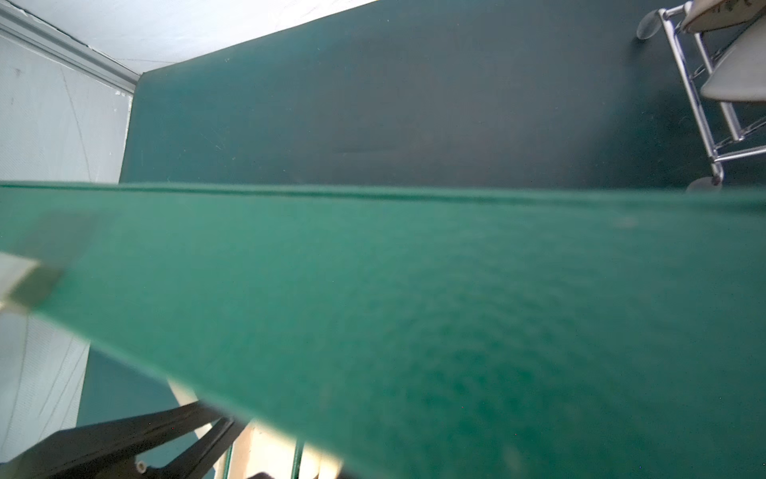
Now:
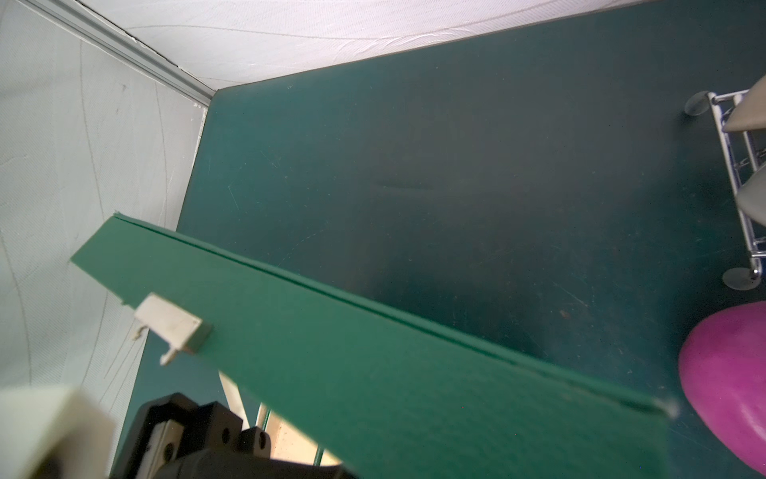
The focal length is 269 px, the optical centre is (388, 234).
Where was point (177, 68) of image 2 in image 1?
[88, 48]
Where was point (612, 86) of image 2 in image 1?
[565, 20]
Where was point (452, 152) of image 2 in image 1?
[412, 107]
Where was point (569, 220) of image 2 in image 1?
[537, 159]
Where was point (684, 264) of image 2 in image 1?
[650, 185]
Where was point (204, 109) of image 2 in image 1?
[128, 97]
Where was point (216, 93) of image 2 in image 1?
[141, 77]
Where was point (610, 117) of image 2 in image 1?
[566, 51]
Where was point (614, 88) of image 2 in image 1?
[567, 22]
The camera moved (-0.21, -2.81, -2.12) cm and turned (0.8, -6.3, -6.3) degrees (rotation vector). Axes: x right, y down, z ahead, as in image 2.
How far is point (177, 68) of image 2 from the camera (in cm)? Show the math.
Match in image 1: (88, 48)
Lens distortion: small, but non-square pixels can throw off triangulation
Depth by eye ≈ 49.2 cm
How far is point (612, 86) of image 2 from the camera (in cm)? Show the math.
Match in image 1: (565, 20)
Lens distortion: small, but non-square pixels can throw off triangulation
Depth by eye ≈ 23.3 cm
